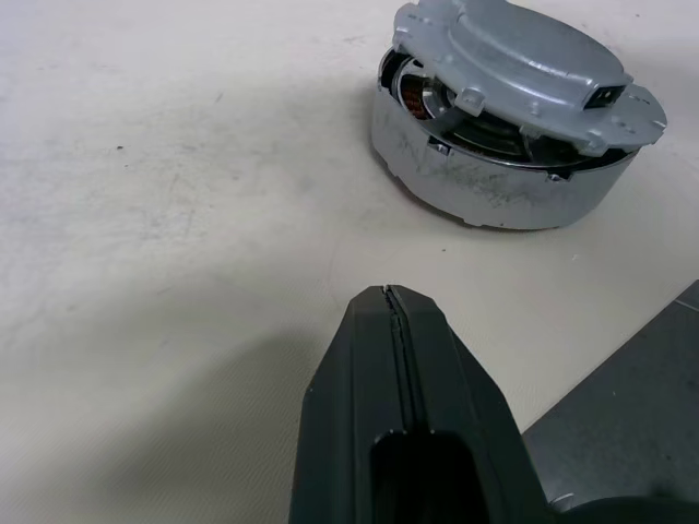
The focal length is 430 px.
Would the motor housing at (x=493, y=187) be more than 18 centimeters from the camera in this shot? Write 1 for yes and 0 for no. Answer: 0
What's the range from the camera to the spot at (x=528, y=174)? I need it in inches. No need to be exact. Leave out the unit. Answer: 5
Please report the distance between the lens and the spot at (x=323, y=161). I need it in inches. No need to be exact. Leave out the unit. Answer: 7
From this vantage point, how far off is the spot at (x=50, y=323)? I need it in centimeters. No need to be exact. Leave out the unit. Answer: 11
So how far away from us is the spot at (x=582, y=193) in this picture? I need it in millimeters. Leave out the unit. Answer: 140
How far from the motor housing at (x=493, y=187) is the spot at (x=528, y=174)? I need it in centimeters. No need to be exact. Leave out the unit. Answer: 1
